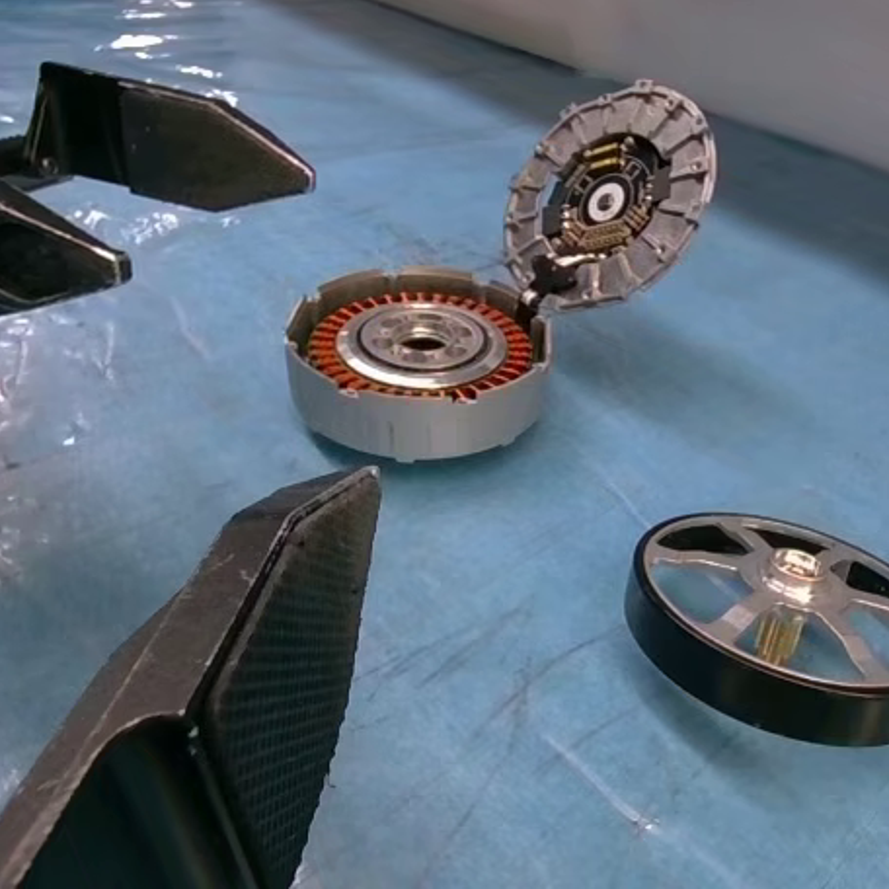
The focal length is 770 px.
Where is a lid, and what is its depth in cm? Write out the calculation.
Location: (611, 195)
Edges: (534, 295), (688, 99)
Apparent size = √((688 − 534)² + (295 − 99)²) = 249 px
True size ≈ 9.1 cm
Distance from the camera = focal length × true size ÷ apparent size = 770 × 9.1 ÷ 249 = 28.1 cm
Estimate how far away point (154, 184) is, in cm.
20.3
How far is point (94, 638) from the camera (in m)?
0.192
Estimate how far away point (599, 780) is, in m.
0.179
